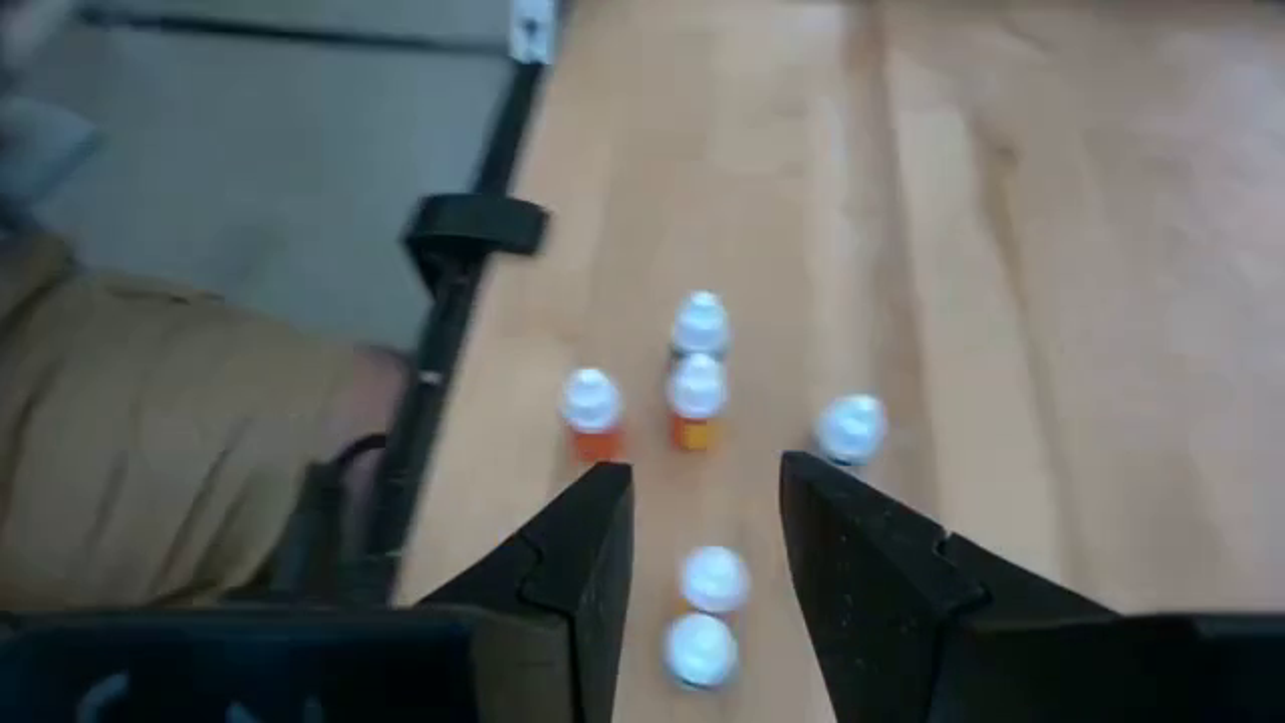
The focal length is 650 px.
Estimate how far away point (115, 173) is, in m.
1.428
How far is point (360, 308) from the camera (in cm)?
124.4
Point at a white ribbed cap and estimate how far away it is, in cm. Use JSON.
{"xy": [697, 641], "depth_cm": 16.9}
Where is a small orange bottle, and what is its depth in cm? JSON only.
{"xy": [591, 394], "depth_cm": 20.3}
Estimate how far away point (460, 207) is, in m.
0.287
